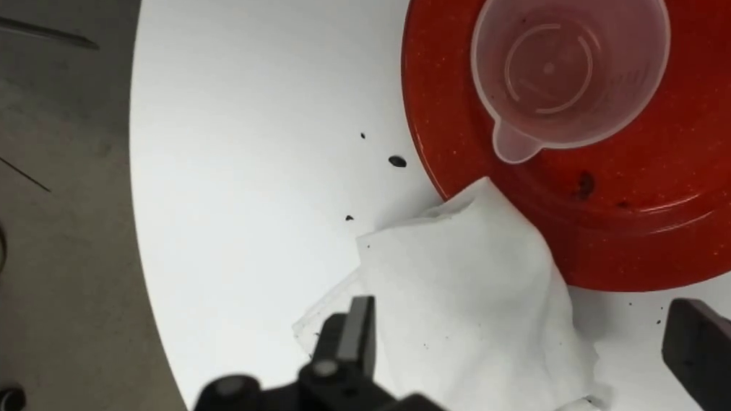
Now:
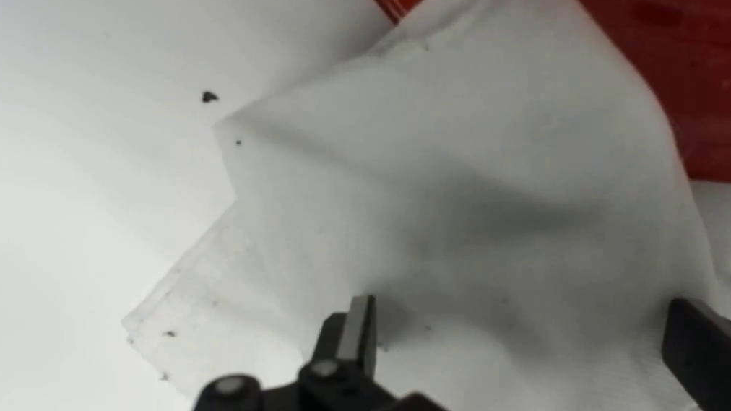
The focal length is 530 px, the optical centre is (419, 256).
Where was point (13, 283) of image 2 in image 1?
[236, 299]
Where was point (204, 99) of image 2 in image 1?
[352, 220]
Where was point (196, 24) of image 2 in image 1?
[353, 187]
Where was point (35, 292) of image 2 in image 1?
[247, 305]
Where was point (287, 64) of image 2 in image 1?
[394, 209]
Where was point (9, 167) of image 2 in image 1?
[248, 242]
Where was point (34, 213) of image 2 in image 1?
[256, 265]
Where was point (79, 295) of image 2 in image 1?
[270, 309]
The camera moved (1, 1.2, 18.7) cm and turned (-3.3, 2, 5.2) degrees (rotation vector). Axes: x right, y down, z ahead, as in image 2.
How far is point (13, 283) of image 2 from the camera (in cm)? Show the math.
Same point in image 1: (236, 299)
Lens distortion: small
Corrected for the turn = (236, 299) rotated by (3.3, -2, -5.2) degrees = (219, 286)
Disparity in x = 219 - 13 = 206 px
Pixels from centre = 219 - 419 = -200 px
Depth = (focal length × move right - pixels from centre × move ahead) / disparity = (530 × 1 - (-200) × 18.7) / 206 = (530 - (-3740)) / 206 = 4270 / 206 = 20.7 cm
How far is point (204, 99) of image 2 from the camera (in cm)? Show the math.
Same point in image 1: (352, 220)
Lens distortion: small
Corrected for the turn = (352, 220) rotated by (3.3, -2, -5.2) degrees = (328, 196)
Disparity in x = 328 - 204 = 124 px
Pixels from centre = 328 - 419 = -91 px
Depth = (focal length × move right - pixels from centre × move ahead) / disparity = (530 × 1 - (-91) × 18.7) / 124 = (530 - (-1701.7)) / 124 = 2231.7 / 124 = 18.0 cm
